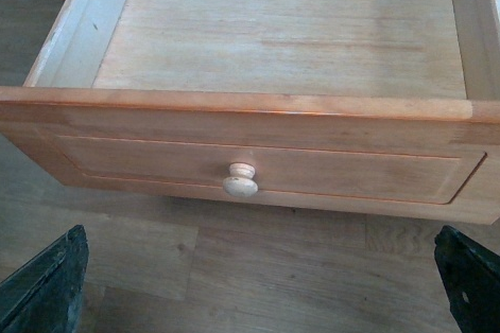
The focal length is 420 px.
* **width (the round knob):** 1.9cm
* **Euclidean the drawer at (x=329, y=49)–the round knob at (x=240, y=185):** 17.4cm
* **foreground pick, the drawer at (x=329, y=49) vs the round knob:** the round knob
